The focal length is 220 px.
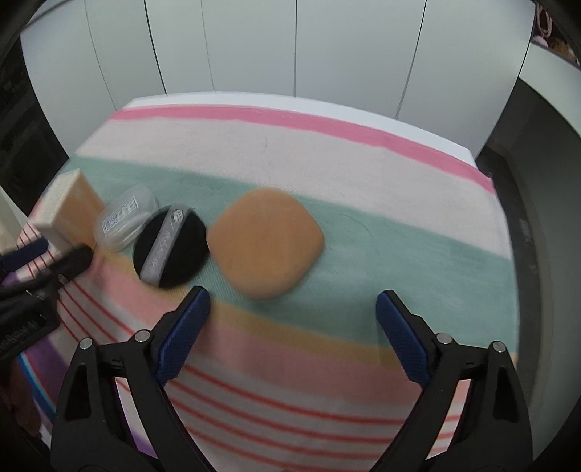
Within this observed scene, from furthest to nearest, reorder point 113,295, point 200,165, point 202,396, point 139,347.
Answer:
point 200,165, point 113,295, point 202,396, point 139,347

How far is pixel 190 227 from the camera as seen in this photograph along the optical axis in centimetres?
12.5

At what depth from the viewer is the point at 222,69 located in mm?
882

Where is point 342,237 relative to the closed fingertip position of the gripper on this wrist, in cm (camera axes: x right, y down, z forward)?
(3.1, -3.1, 0.9)

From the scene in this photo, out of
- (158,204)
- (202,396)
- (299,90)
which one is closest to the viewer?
(202,396)

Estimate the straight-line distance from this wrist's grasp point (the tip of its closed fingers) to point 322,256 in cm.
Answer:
2.7

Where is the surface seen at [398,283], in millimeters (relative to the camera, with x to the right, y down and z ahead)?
(64, 33, 122)

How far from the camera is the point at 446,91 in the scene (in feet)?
1.947

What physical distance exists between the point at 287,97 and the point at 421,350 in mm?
272

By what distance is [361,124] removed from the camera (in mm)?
208

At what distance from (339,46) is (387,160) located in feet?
2.626

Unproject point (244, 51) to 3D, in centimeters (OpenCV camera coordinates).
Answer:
(-21.6, -81.2, 76.9)

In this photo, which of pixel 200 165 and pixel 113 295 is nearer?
pixel 113 295

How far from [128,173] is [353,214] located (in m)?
0.207

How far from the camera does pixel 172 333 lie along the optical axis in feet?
0.235

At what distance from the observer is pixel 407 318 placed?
0.082 m

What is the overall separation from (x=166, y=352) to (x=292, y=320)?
6.7 cm

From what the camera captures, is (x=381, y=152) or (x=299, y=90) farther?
(x=299, y=90)

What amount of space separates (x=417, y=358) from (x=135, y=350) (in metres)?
0.104

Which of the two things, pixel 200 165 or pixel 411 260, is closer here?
pixel 411 260

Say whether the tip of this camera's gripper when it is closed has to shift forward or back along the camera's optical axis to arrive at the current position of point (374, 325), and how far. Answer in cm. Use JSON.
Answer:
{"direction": "back", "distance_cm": 2.0}

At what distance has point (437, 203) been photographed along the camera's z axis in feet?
0.510

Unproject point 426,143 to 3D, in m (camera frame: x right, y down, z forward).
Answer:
(0.148, -0.093, 0.199)

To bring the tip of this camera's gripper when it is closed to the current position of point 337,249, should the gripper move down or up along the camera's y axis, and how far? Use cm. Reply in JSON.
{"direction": "up", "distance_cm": 2.4}

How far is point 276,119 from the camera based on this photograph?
0.208 metres

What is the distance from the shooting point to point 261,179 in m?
0.163

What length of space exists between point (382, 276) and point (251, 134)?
0.540 feet
